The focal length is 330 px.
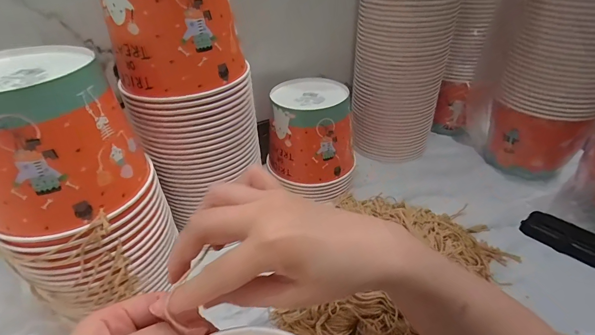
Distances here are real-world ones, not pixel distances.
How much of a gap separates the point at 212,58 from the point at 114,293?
0.280m

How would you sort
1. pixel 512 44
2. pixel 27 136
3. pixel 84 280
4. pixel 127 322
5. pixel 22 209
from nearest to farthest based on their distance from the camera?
pixel 127 322 → pixel 27 136 → pixel 22 209 → pixel 84 280 → pixel 512 44

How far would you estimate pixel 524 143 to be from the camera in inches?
22.67

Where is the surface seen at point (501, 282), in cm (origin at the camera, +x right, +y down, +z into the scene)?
(26.4, 14.8, 42.8)

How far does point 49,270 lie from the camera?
0.328 m

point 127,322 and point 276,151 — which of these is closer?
point 127,322

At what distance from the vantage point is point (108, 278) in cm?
34.9

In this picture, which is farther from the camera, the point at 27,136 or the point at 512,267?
the point at 512,267

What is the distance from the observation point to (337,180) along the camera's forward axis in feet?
1.845

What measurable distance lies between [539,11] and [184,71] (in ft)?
1.701

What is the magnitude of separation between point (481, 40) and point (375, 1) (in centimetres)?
21.2

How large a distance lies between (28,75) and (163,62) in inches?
4.60

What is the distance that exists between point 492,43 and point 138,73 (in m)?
0.586

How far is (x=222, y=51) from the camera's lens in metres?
0.376

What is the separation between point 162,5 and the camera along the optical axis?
325 mm

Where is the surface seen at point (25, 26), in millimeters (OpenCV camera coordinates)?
(-330, -170, 402)

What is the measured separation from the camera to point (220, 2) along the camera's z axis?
1.192ft

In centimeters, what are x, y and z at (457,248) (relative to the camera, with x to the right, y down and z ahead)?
(21.2, 10.8, 43.8)

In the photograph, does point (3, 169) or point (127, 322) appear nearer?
point (127, 322)

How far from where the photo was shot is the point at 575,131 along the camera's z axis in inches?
20.58

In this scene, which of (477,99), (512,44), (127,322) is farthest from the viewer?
(477,99)

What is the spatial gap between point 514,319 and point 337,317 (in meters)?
0.170

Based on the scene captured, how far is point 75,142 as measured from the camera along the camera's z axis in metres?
0.288
